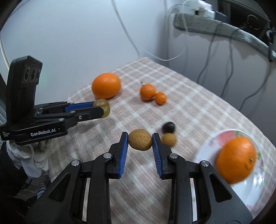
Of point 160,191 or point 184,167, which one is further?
point 160,191

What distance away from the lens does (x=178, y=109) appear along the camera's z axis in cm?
21.2

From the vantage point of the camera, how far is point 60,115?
103mm

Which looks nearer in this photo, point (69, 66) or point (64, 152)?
point (64, 152)

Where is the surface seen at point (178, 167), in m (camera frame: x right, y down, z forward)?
(0.028, 0.042, 0.064)

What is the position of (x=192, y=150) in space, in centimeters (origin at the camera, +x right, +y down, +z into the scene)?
(9.1, 7.1, 15.5)

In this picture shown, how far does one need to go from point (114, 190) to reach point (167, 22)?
0.592 m

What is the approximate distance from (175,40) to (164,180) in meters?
0.519

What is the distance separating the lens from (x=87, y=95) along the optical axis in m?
0.282

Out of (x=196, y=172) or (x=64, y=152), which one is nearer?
(x=196, y=172)

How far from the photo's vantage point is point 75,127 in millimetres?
212

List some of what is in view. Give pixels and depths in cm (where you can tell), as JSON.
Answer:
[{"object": "orange", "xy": [236, 160]}, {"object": "white plate", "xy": [205, 151], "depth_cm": 12.2}, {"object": "speckled tan round fruit", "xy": [140, 141], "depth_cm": 10.7}]

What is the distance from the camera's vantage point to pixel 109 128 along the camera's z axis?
20.3cm

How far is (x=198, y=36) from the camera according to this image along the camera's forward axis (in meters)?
0.299

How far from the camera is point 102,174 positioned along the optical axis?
0.057m

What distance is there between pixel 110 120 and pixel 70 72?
0.210 metres

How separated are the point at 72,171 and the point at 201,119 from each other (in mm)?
222

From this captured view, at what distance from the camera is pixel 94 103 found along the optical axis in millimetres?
164
